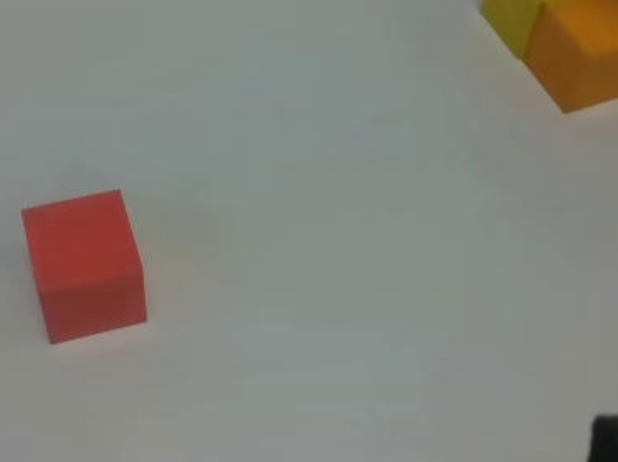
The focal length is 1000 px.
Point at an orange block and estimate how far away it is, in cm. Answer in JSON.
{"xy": [592, 47], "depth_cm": 45.5}
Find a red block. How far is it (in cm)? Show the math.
Pixel: (81, 240)
Edges: (71, 200), (101, 330)
Size in the image = sqrt((101 - 71)^2 + (330 - 200)^2) = 133 px
Real size: about 5.4 cm
Depth = focal length * real size / size in the image = 1000 * 5.4 / 133 = 40.6 cm
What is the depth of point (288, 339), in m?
0.408
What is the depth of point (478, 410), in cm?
39.2
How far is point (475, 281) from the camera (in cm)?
42.8
